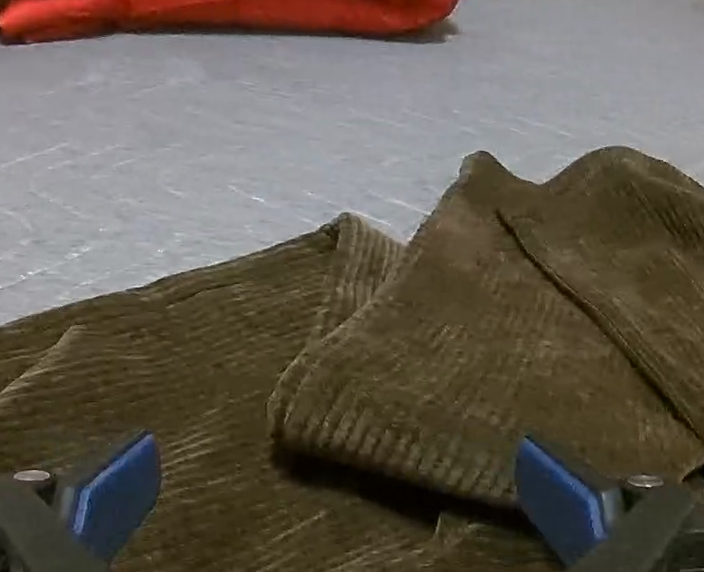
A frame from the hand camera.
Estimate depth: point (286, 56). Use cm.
73.1 cm

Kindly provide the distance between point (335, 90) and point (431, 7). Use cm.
21.7 cm

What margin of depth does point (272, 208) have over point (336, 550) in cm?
22.2 cm

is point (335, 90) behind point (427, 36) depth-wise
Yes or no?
no

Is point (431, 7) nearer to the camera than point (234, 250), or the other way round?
point (234, 250)

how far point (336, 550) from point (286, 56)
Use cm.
58.8 cm

